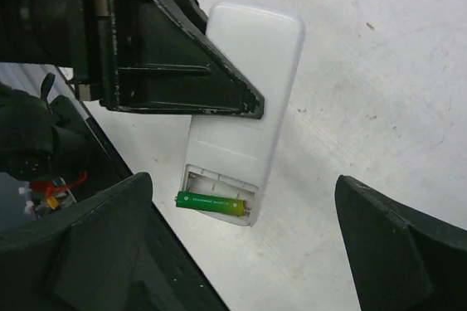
fingertips → the outlying green battery seen at (229, 206) (inches)	2
